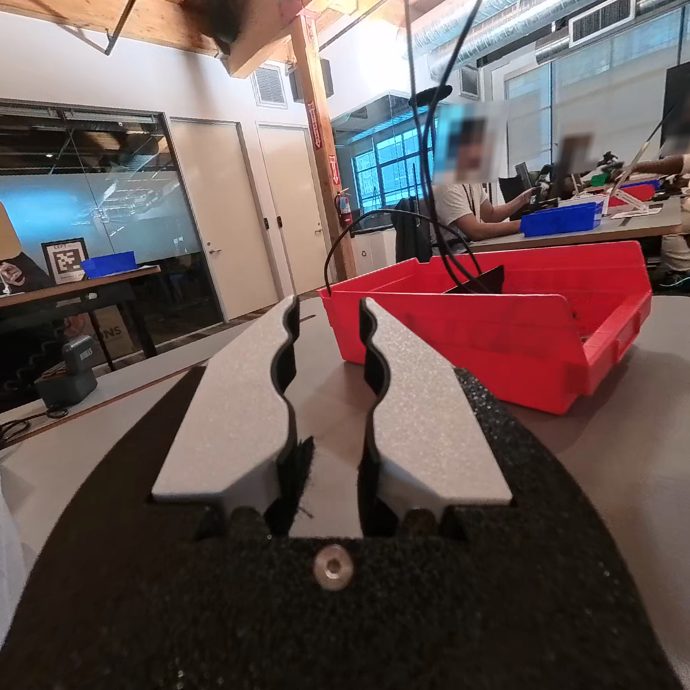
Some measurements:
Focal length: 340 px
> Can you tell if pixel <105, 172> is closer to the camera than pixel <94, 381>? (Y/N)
N
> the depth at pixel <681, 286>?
Approximately 2.50 m
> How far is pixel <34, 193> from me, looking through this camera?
Approximately 2.86 m
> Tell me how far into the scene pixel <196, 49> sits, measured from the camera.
Approximately 3.59 m
